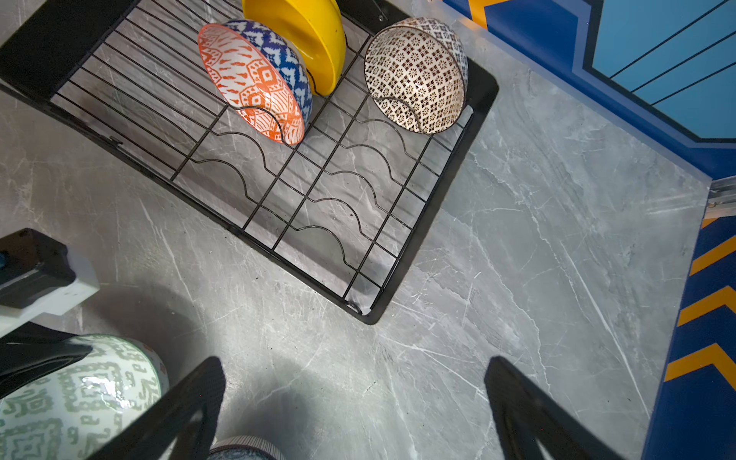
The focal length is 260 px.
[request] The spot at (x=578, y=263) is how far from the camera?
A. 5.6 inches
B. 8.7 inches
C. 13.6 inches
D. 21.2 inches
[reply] C.
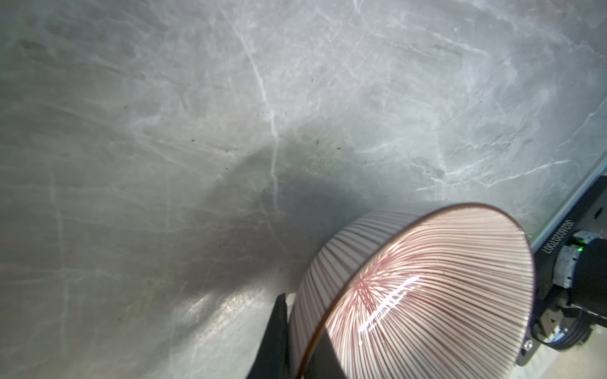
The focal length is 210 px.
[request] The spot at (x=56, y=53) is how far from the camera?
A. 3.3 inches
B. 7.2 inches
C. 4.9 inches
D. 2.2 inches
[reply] A.
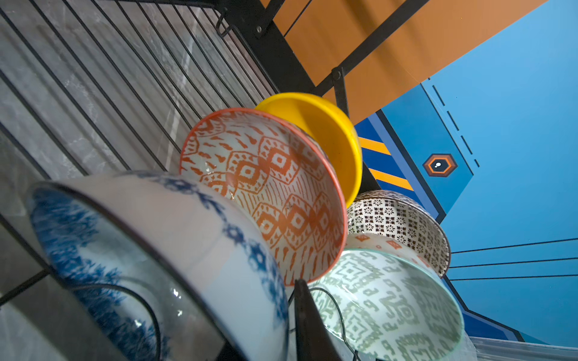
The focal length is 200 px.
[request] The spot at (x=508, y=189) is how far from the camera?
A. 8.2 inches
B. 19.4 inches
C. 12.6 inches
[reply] C.
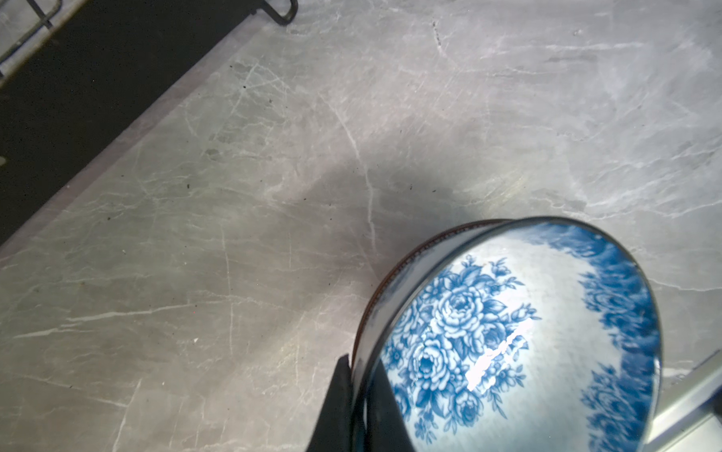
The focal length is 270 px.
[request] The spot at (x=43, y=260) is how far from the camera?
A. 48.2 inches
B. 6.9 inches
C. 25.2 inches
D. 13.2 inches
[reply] B.
